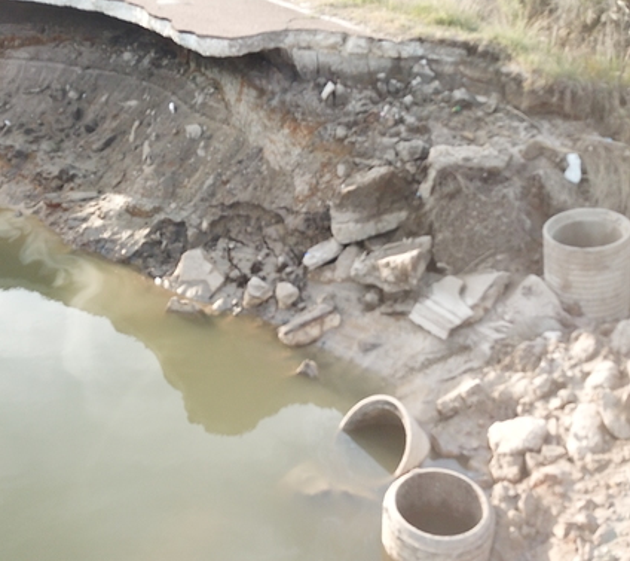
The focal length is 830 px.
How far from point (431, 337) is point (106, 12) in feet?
19.8

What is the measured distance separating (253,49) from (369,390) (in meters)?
3.85

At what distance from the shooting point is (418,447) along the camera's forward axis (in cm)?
594

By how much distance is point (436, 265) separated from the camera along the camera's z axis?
7623 mm

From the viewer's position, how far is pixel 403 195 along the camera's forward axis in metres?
7.95

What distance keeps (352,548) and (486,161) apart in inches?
150

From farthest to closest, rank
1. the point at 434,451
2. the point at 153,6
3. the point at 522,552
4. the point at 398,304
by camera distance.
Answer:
the point at 153,6
the point at 398,304
the point at 434,451
the point at 522,552

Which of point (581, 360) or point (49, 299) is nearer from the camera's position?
point (581, 360)

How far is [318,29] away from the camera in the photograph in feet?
29.2

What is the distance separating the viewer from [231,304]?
8.14 metres

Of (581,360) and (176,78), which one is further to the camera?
(176,78)

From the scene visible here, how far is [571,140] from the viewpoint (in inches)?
310

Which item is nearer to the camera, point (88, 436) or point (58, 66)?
point (88, 436)

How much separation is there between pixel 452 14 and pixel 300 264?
344 cm

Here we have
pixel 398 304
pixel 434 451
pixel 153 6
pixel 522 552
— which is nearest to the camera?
pixel 522 552

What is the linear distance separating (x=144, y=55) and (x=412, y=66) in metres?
3.80

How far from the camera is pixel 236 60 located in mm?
9273

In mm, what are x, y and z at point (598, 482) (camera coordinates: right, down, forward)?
(1827, 1305, 5377)

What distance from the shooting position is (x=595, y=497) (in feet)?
17.3

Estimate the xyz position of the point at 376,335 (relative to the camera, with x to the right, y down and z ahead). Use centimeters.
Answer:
(55, 49, 740)

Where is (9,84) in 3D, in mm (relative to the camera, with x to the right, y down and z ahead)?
(-4127, -2649, 11156)

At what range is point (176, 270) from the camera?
28.3 ft

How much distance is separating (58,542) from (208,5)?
6875 millimetres
